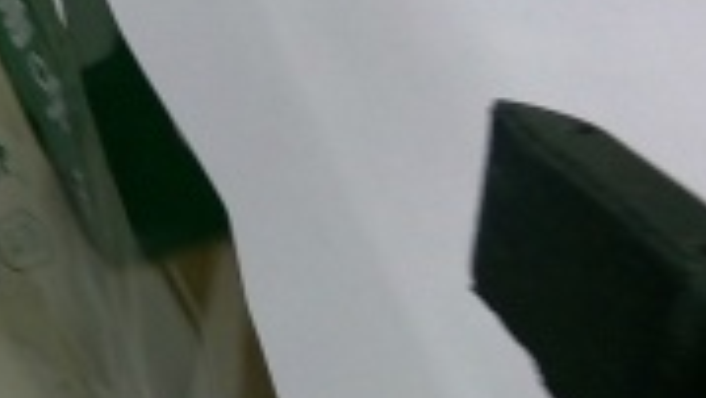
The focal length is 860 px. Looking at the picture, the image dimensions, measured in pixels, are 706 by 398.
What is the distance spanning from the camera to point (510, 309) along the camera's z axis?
0.332ft

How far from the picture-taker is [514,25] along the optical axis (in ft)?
1.129

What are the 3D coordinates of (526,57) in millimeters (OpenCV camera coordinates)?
(64, -55, 343)

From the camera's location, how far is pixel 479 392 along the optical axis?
298 mm

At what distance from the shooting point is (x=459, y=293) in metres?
0.303

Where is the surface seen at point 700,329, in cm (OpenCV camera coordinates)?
(2.7, 1.0, 7.7)

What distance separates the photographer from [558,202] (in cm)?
9.2

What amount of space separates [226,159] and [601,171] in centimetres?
19.2

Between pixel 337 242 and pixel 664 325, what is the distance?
20.8cm

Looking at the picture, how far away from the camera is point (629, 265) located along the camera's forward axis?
8.2cm

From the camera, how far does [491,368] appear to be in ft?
0.990

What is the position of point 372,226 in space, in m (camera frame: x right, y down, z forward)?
(0.005, 0.009, 0.292)

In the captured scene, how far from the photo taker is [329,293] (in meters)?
0.278

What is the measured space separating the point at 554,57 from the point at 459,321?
11.5 cm

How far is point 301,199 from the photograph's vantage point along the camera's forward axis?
11.06 inches
